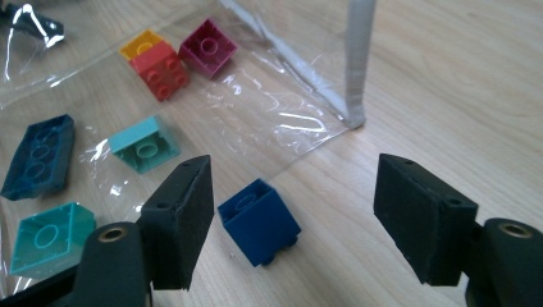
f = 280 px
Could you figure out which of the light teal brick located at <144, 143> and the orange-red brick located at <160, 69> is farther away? My answer is the orange-red brick.
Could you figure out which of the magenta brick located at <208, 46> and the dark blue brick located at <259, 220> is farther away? My answer is the magenta brick.
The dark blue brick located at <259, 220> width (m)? I'd estimate 0.031 m.
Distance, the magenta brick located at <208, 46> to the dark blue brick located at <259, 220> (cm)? About 14.7 cm.
